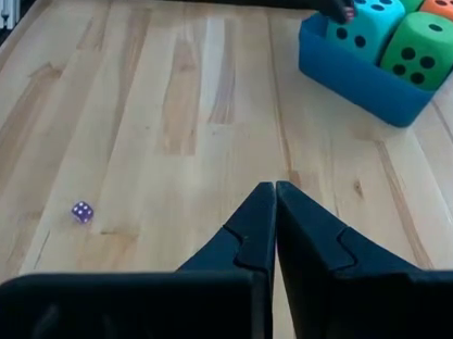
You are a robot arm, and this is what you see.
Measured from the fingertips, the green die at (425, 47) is 400 millimetres away.
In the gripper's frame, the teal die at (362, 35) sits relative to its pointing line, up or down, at 23 millimetres up.
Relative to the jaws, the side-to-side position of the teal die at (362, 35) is 139 millimetres right.
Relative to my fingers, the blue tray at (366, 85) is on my right.
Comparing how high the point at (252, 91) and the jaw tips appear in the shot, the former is higher.
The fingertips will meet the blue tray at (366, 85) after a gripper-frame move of 132 millimetres right, 31 millimetres down and 330 millimetres forward.
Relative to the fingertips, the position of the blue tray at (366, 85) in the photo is higher.
